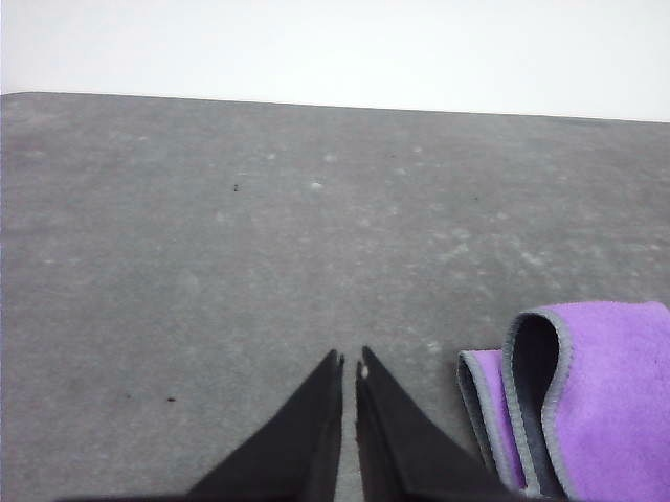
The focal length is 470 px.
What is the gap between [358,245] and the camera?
39.2 cm

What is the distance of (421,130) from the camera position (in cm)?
65.0

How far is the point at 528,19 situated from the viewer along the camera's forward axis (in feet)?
2.183

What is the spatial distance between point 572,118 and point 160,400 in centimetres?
73.4

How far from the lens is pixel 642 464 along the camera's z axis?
0.218m

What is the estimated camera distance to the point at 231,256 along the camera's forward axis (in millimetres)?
363

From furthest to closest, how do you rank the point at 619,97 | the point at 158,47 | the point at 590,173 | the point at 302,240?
the point at 619,97
the point at 158,47
the point at 590,173
the point at 302,240

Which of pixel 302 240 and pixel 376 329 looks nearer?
pixel 376 329

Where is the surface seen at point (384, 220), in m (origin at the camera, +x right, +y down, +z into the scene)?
(0.033, -0.027, 0.431)

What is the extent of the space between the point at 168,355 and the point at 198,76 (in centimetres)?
51.3

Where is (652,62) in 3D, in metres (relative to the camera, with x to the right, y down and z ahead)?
(0.454, -0.281, 0.712)

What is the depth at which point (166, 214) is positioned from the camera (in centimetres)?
40.8

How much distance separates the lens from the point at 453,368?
28.2 cm

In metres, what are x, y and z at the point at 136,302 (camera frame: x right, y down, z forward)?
(-0.138, 0.034, 0.311)

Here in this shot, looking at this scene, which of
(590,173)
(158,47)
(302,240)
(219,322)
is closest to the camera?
(219,322)

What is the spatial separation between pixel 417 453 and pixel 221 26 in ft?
2.224

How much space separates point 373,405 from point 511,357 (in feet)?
0.567

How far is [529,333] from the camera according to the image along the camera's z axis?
243mm

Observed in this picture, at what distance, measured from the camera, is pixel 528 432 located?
224 millimetres

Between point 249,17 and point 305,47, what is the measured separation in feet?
0.267

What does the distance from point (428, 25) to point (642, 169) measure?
33.5 cm

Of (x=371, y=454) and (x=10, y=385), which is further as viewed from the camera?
(x=10, y=385)

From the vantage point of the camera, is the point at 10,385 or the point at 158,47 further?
the point at 158,47
